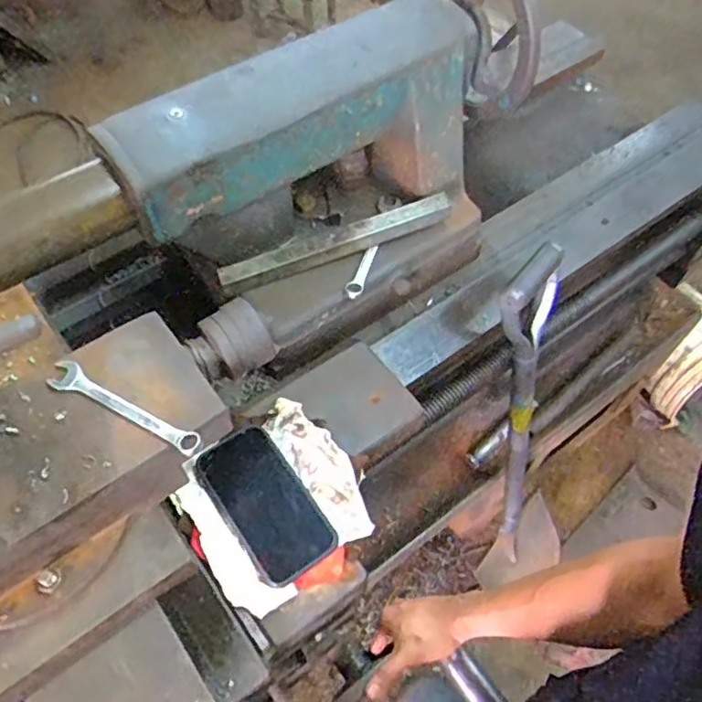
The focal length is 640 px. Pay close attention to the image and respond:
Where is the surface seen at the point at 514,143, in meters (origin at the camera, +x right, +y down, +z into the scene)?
(0.283, -0.359, 1.117)

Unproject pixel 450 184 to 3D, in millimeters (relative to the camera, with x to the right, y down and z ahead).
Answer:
(127, -214, 826)

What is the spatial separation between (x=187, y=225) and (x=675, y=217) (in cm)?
84.3

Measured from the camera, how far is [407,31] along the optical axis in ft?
2.315

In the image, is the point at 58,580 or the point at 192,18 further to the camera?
the point at 192,18

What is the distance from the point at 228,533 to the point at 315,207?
0.415m

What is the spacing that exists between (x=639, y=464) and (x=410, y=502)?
2.580ft

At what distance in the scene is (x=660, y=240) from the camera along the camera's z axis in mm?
1117

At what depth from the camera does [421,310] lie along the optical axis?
0.878 m

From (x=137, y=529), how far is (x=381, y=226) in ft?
1.426

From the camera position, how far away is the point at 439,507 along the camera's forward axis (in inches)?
47.63

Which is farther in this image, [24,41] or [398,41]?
[24,41]

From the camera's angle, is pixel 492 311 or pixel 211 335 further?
pixel 492 311

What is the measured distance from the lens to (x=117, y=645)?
0.569m

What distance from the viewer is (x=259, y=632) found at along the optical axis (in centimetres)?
60.3

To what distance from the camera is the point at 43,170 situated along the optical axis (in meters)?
2.073

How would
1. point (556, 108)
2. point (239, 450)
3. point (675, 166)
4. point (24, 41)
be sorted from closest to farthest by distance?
point (239, 450) < point (675, 166) < point (556, 108) < point (24, 41)

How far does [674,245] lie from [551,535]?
0.697 m

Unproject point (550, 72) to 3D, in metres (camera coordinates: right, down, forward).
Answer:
(0.385, -0.537, 1.241)

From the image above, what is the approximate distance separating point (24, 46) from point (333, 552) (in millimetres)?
2358

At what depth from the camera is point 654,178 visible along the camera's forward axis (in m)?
1.079

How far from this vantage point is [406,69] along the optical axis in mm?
688

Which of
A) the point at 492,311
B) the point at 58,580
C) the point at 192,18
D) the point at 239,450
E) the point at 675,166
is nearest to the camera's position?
the point at 58,580
